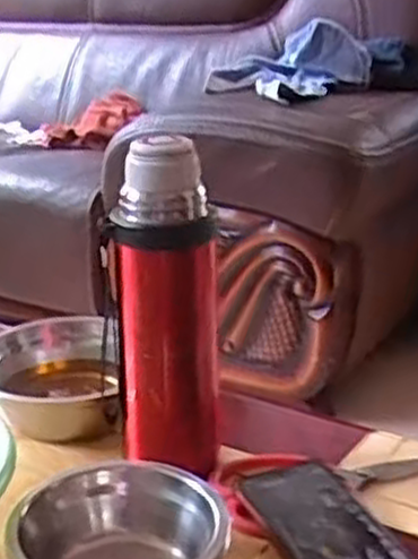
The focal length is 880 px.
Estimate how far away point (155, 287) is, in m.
0.642
